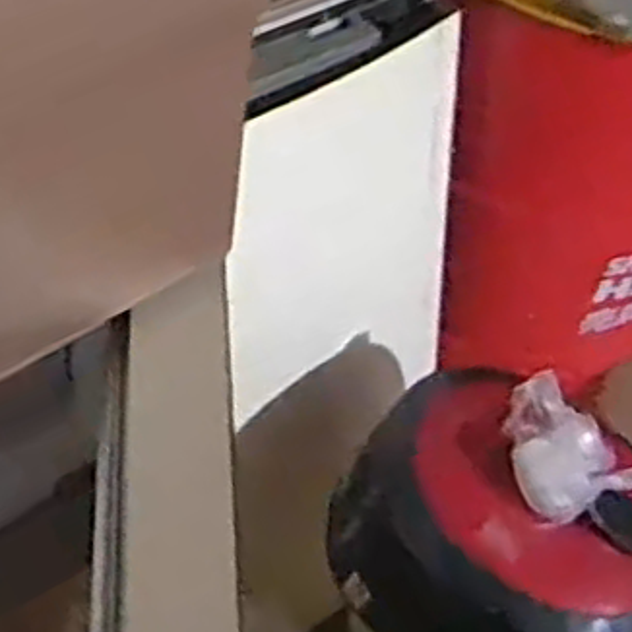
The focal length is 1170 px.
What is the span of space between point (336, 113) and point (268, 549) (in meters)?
0.557

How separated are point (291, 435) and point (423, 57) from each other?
0.513 meters

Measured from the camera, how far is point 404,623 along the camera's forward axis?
1.313m

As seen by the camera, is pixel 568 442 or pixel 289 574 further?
pixel 289 574

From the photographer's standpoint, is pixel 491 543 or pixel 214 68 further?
pixel 491 543

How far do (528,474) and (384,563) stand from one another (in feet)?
0.648

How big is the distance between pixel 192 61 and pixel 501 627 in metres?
0.740

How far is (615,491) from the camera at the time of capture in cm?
119.5

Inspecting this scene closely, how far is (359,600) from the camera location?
1336mm

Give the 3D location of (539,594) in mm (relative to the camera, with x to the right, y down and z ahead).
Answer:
(219, 274, 1195)

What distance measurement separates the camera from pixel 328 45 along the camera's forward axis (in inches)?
51.28

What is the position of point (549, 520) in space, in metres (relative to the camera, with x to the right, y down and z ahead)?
(0.229, 0.202, 1.195)

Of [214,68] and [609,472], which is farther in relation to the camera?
[609,472]

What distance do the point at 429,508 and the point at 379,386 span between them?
0.354 meters

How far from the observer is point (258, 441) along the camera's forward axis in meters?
1.515

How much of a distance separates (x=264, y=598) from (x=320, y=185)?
0.522 meters

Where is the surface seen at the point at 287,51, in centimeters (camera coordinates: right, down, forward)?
(-3.2, -29.3, 129.6)

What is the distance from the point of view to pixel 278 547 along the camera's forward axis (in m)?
1.515

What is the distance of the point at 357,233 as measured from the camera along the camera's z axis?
1.474 m

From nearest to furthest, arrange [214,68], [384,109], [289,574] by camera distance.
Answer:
[214,68] < [384,109] < [289,574]

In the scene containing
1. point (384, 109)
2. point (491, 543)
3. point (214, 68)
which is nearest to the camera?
point (214, 68)

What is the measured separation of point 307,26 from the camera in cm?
129.0

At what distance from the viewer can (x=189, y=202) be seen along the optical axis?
798mm
